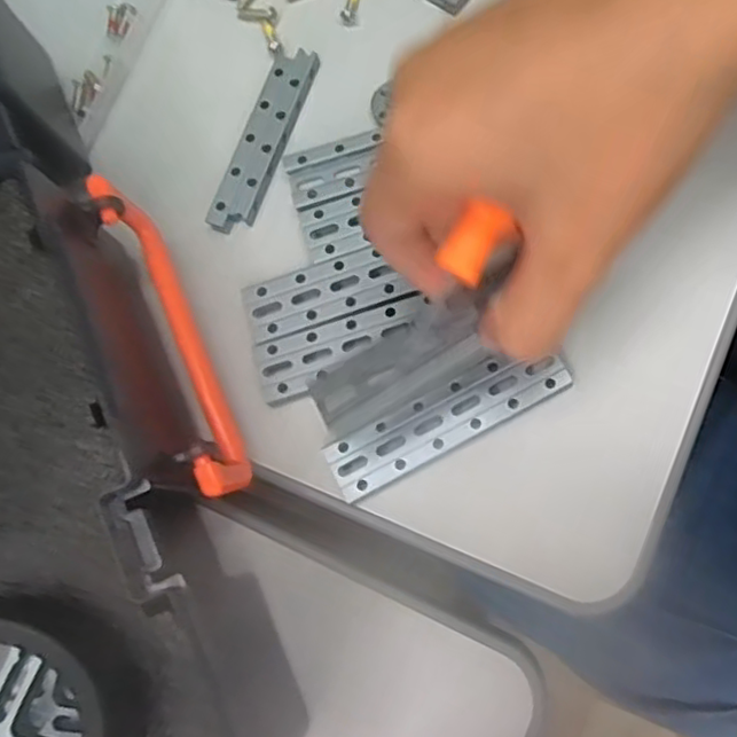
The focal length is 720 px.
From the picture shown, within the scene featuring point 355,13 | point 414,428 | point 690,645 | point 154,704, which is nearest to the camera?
point 154,704

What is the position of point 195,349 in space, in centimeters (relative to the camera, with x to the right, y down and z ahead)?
(-6.4, -0.7, 28.9)

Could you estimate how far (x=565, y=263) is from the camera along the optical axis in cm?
18.4

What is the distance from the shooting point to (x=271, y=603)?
0.893ft

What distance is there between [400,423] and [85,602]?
0.116m

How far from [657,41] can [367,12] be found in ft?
0.651

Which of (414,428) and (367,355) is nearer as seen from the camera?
(367,355)

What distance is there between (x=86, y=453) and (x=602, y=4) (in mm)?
185

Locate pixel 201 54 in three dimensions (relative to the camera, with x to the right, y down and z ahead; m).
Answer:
(-0.071, -0.138, 0.337)

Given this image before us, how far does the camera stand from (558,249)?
7.21 inches

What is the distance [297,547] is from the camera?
0.277 metres

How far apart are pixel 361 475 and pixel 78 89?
0.675 ft

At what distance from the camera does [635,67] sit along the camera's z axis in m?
0.159

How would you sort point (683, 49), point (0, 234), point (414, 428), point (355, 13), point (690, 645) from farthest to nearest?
point (690, 645)
point (355, 13)
point (414, 428)
point (0, 234)
point (683, 49)

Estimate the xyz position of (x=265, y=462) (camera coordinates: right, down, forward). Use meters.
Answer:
(-0.038, 0.037, 0.288)

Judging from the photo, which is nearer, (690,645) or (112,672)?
(112,672)

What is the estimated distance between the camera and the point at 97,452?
0.734 feet

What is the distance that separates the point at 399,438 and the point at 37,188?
0.471ft

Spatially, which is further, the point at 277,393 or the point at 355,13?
the point at 355,13

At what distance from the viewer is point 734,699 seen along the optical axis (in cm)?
38.3

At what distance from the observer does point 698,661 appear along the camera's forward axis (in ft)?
1.266

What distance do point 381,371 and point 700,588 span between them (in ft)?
0.863

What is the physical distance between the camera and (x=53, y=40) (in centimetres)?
33.8
